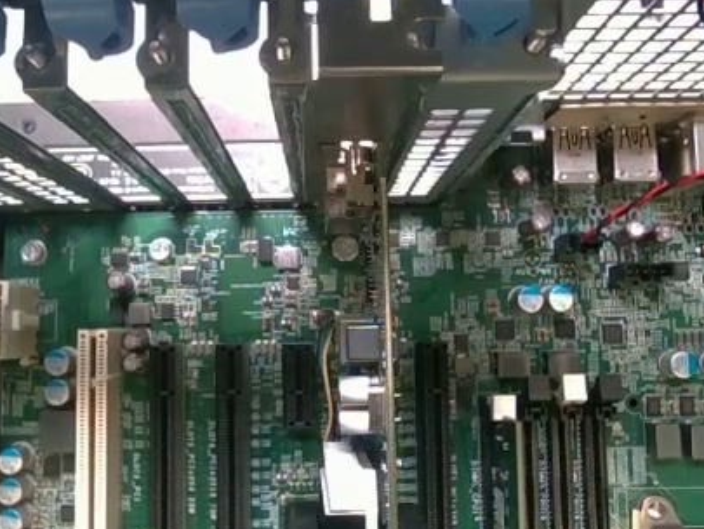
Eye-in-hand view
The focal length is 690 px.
what is distance of the spot at [327, 61] to the camera
Give it in cm. Answer: 11.0
what is distance of the spot at [690, 312] to the camera
Give it in cm. Answer: 22.1
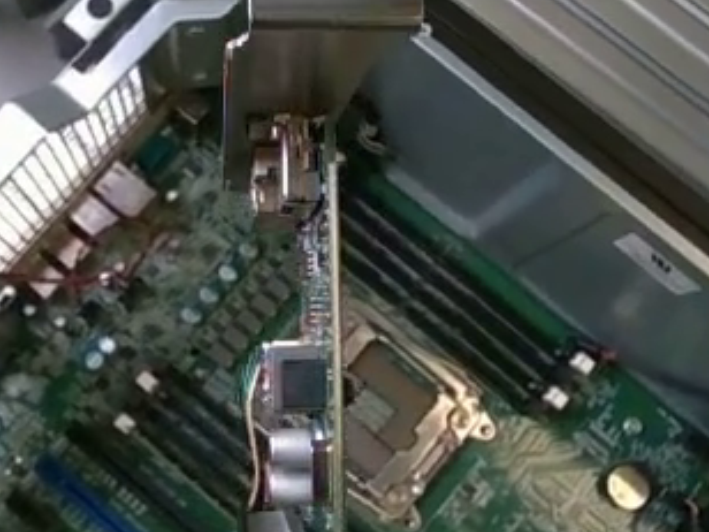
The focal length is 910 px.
what is distance of the spot at [233, 298] to the camera
Give it in cm. Answer: 42.6
what is distance of the spot at [477, 263] to the camera
Give it in cm. Answer: 44.4
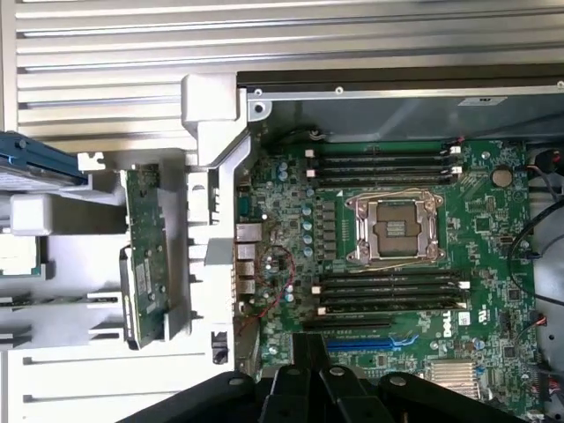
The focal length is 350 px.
what is distance of the gpu at [145, 256] to the camera
Give it in cm. Answer: 30.8
what is distance of the spot at [306, 311] to the camera
Give it in cm. Answer: 35.5
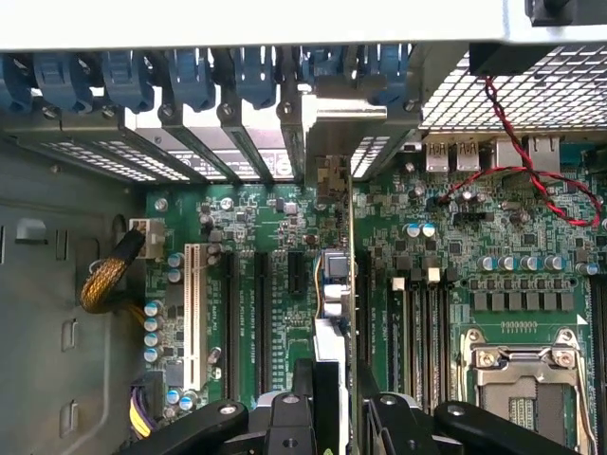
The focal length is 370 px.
what is distance of the spot at [417, 63] to the camera
Give it in cm. Answer: 12.3
what is distance of the motherboard at [455, 238] to the camera
Give it in cm. Answer: 23.1
